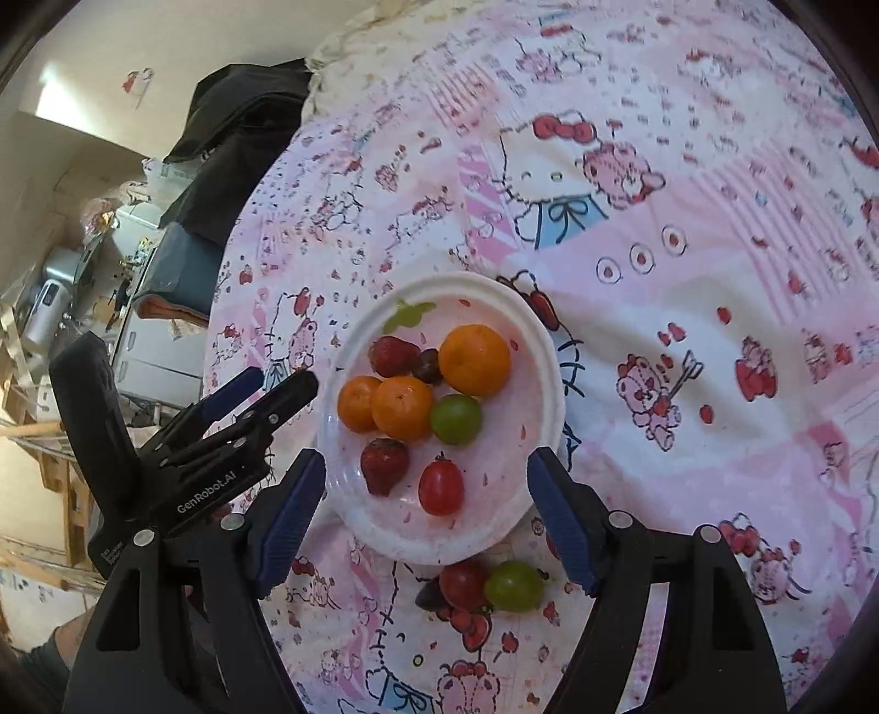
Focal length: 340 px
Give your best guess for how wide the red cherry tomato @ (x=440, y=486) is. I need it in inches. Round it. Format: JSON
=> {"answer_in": 1}
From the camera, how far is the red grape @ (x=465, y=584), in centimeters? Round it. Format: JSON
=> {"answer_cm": 16}
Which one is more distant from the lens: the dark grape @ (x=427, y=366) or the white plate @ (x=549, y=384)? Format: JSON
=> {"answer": "dark grape"}
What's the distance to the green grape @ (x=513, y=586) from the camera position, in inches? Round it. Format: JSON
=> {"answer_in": 6}
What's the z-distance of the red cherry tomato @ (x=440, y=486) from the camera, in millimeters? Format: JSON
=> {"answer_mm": 196}
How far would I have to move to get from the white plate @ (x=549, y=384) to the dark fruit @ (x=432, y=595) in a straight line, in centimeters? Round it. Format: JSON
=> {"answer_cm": 15}
